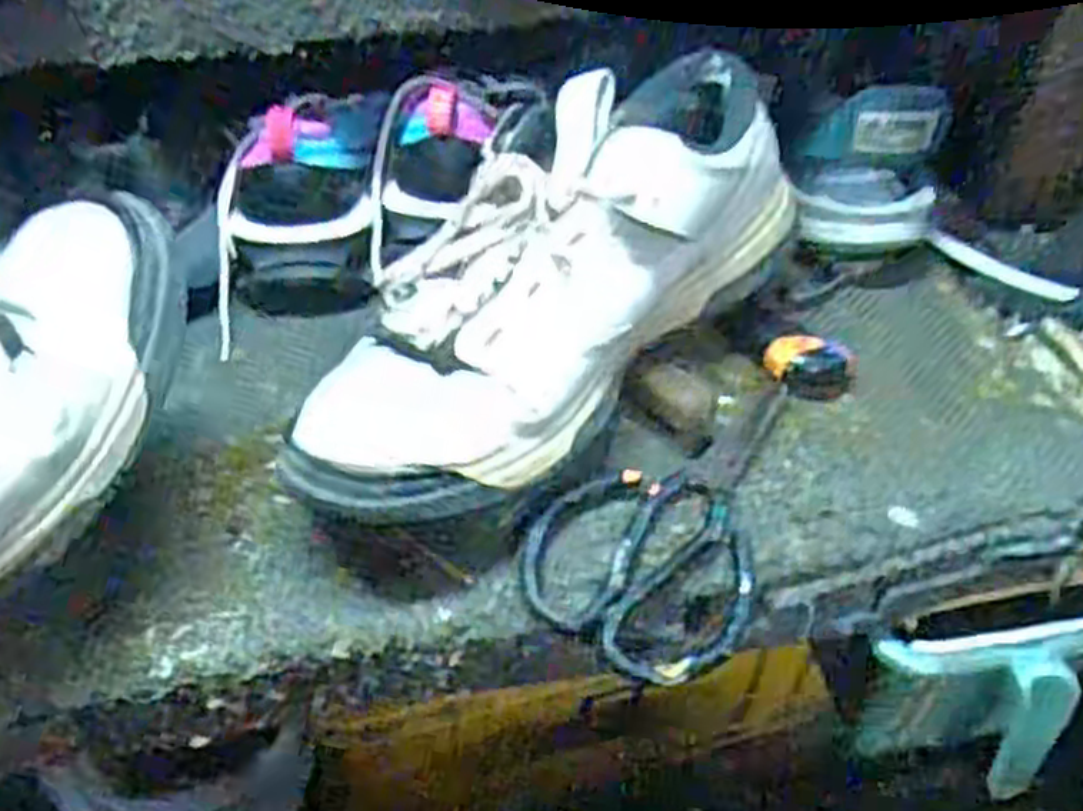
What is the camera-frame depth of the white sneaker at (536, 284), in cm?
48.8
